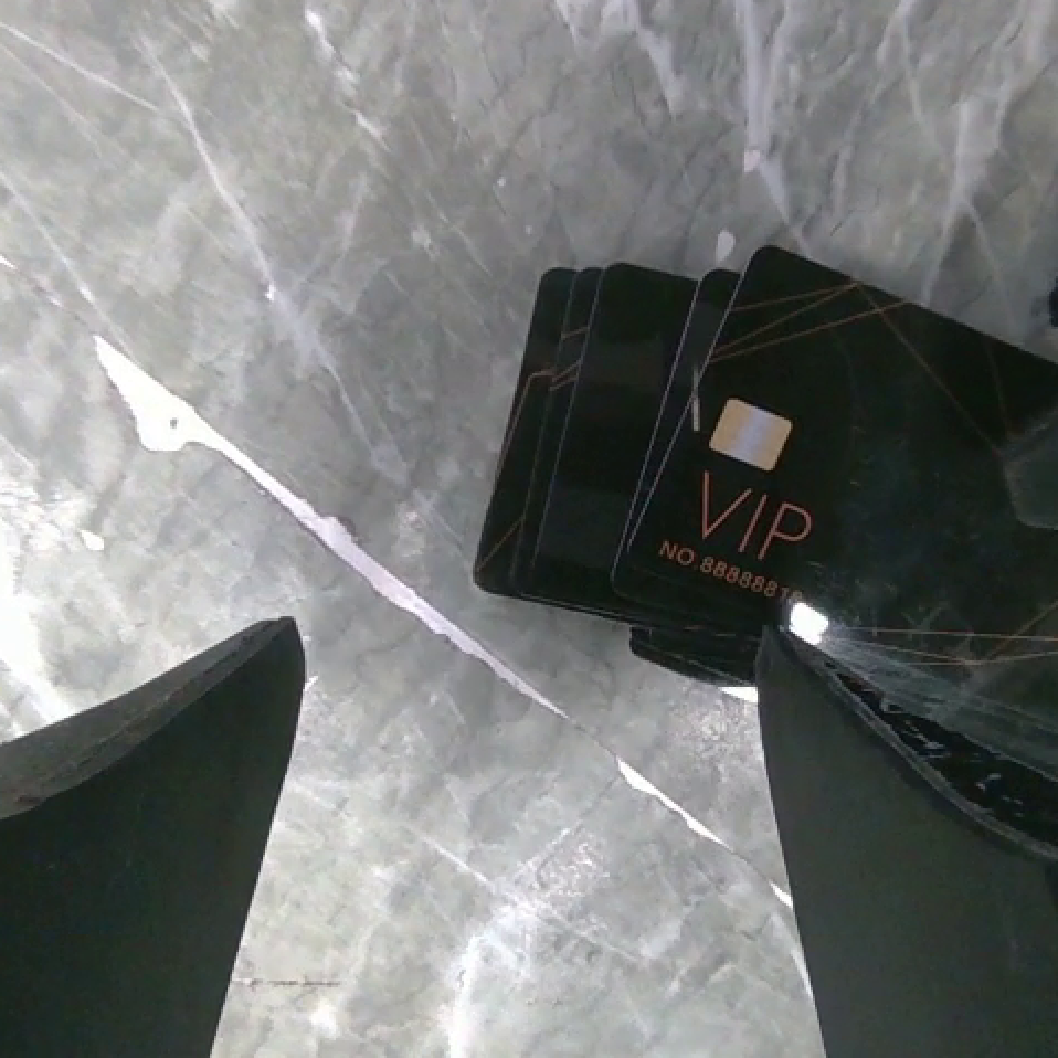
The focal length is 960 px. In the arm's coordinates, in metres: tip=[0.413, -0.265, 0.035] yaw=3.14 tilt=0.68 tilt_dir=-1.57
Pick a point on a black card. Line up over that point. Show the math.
Black card: pixel (493, 573)
Going straight down, the gripper lands at: (531, 610)
Offset right in the picture ≈ -0.006 m
Offset up in the picture ≈ 0.009 m
Picture right, in the arm's axes = (cos(yaw), sin(yaw)) = (cos(3.14), sin(3.14)) = (-1.000, 0.002)
Picture up, in the arm's axes = (-sin(yaw), cos(yaw)) = (-0.002, -1.000)
Move = offset right × picture right + offset up × picture up = -0.006 × (-1.000, 0.002) + 0.009 × (-0.002, -1.000) = (0.006, -0.009) m
New position = tip + move = (0.413, -0.265) + (0.006, -0.009) = (0.419, -0.274) m
Length of the move = √(0.006² + (-0.009)²) = 0.011 m
Lined up before the move (within 0.02 m)? 0.011 < 0.02, so yes
